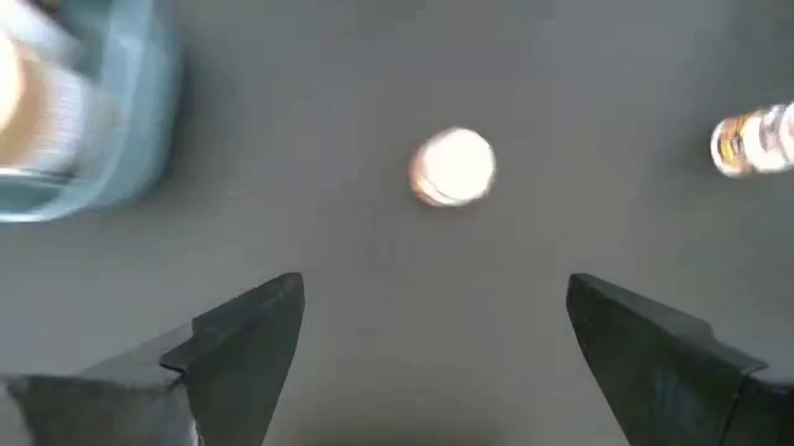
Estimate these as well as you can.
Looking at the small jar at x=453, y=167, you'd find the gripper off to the left in this shot.
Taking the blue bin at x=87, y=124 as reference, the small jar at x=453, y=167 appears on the right side in the photo.
